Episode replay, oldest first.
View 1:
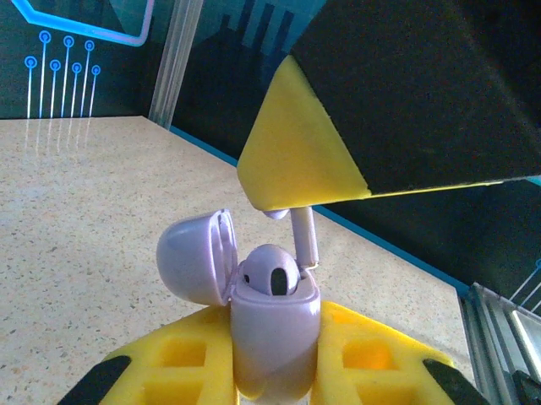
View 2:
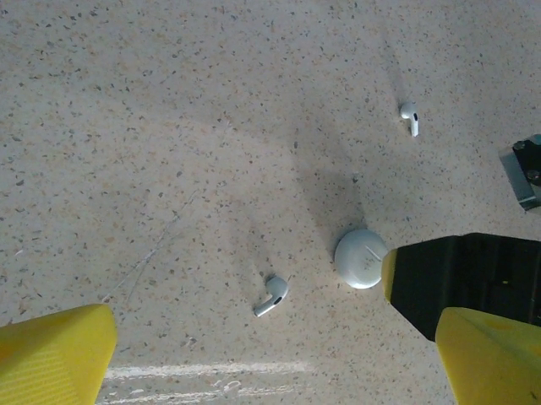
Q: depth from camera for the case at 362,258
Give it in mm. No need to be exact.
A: 266 mm.
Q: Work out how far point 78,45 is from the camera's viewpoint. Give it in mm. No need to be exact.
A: 204 mm.
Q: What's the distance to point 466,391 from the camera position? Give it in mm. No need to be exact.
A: 80 mm.
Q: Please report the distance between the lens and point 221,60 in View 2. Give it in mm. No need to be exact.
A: 241 mm.
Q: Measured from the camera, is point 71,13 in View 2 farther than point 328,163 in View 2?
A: No.
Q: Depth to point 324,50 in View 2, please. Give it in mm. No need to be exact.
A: 276 mm.
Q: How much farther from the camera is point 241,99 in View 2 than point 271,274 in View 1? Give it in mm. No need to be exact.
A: 177 mm.
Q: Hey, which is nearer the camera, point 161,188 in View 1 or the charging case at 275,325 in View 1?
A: The charging case at 275,325 in View 1.
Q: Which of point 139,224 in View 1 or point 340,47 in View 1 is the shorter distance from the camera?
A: Point 340,47 in View 1.
